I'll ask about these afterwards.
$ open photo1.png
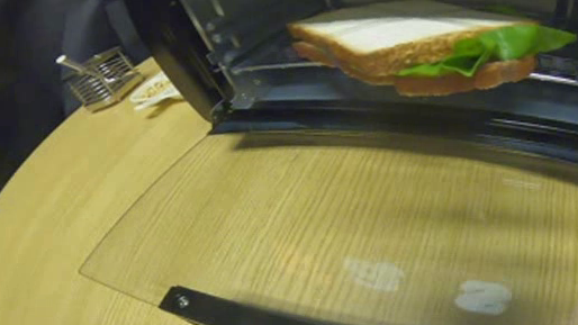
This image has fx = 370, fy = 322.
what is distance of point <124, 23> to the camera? around 914 millimetres
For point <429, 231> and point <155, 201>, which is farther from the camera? point <155, 201>
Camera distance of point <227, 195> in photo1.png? around 277 millimetres
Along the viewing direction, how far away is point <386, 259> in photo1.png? around 193 millimetres
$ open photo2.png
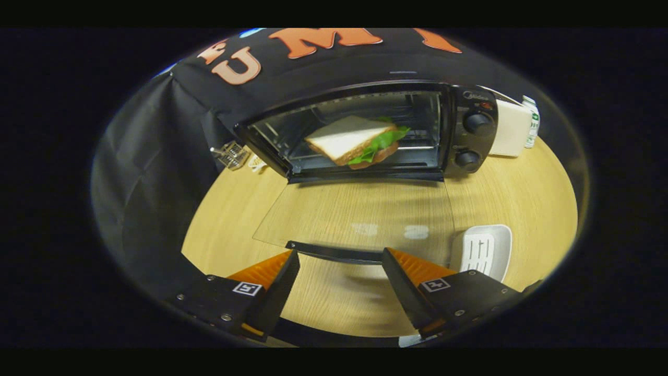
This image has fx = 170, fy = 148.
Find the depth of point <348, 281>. around 212 millimetres
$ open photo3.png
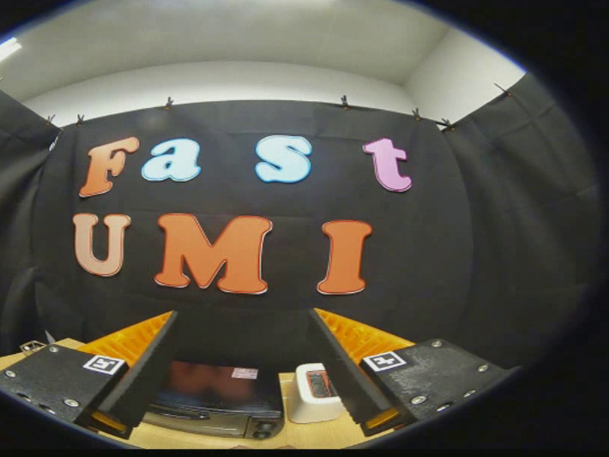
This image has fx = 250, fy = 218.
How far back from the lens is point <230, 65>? around 1807 millimetres
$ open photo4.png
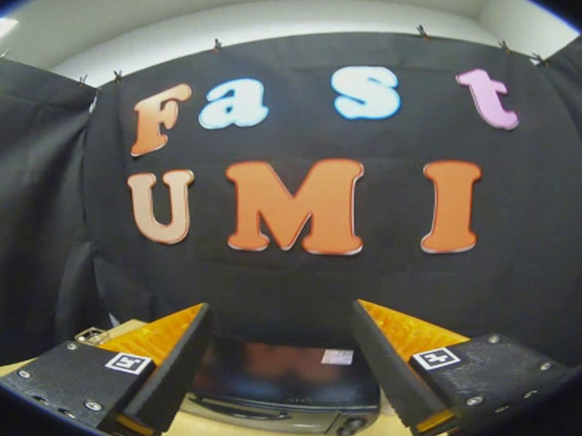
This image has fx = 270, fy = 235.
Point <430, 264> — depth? around 677 millimetres
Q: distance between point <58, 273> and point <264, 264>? around 905 millimetres
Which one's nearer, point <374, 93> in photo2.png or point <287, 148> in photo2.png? point <374, 93> in photo2.png
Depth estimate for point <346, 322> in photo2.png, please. around 172 millimetres
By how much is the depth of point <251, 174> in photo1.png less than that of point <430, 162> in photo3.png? 707 millimetres
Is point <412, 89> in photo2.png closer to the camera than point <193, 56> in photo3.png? yes
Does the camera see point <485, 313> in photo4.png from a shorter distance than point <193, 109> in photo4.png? yes
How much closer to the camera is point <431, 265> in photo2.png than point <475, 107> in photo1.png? 112 millimetres
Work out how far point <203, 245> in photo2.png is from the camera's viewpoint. around 394 millimetres
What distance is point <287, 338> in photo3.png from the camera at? around 750 millimetres
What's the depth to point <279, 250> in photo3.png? around 790 millimetres
